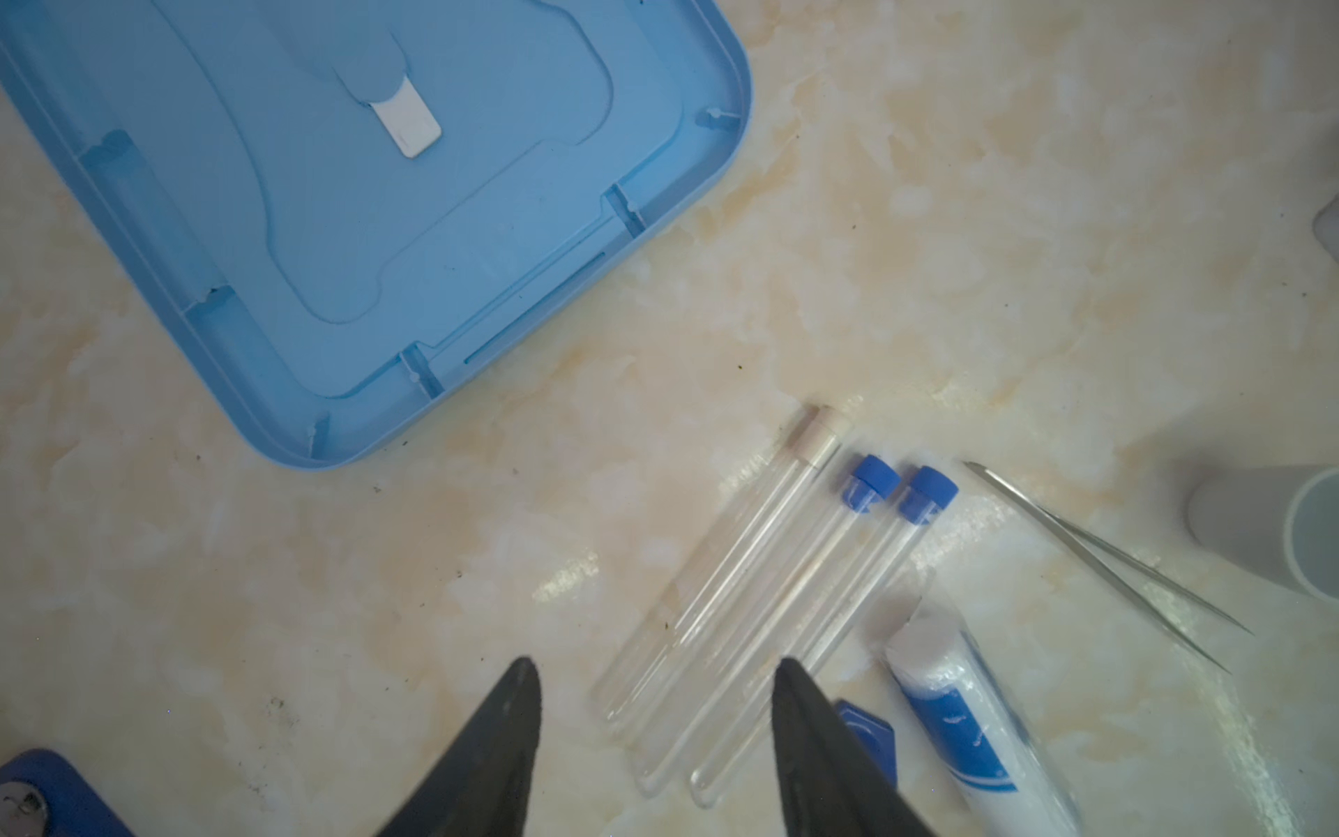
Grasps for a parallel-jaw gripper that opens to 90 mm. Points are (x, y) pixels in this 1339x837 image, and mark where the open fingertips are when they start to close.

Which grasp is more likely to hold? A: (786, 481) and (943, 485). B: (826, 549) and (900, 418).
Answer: B

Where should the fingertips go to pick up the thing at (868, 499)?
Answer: [[845, 564], [883, 402]]

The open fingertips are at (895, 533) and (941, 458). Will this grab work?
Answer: Yes

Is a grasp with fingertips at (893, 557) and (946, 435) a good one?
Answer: Yes

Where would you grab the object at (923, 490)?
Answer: [[908, 544], [928, 442]]

